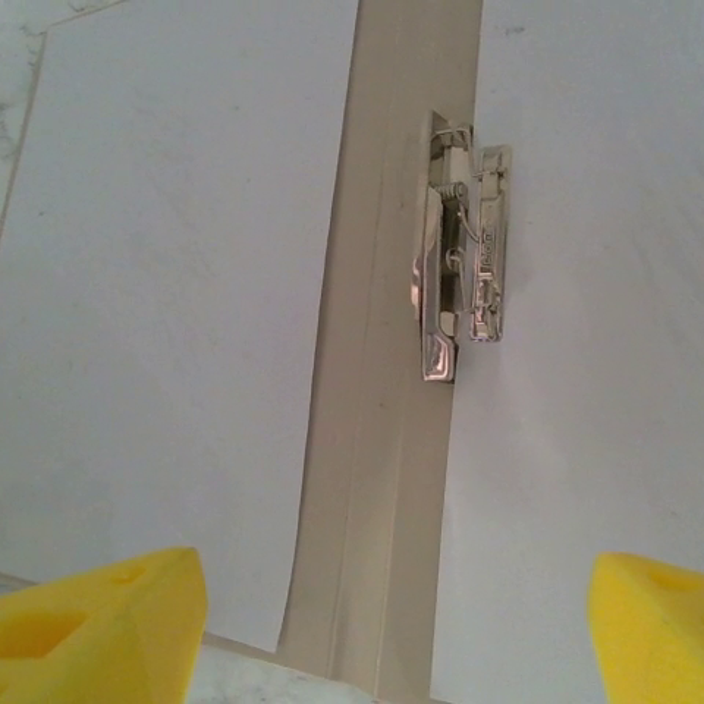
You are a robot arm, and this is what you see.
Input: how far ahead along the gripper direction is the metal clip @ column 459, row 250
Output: 13.5 cm
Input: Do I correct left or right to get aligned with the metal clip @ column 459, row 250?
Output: right
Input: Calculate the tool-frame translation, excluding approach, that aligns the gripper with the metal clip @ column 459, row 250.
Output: right by 2.2 cm, then up by 2.0 cm
